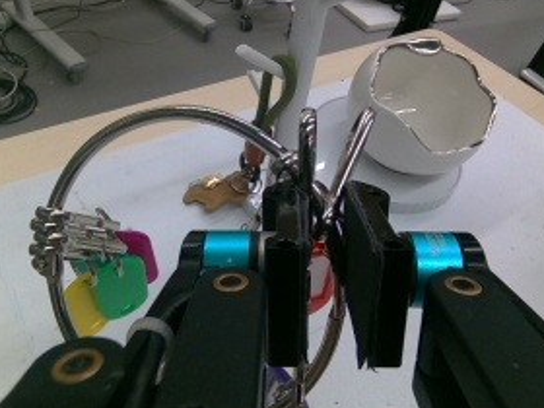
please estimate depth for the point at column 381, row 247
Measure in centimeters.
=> Approximately 7.7cm.
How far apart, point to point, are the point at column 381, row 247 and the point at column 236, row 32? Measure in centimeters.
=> About 196.7cm.
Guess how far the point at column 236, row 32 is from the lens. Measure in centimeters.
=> It's 187.3cm away.
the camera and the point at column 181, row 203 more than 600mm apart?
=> no
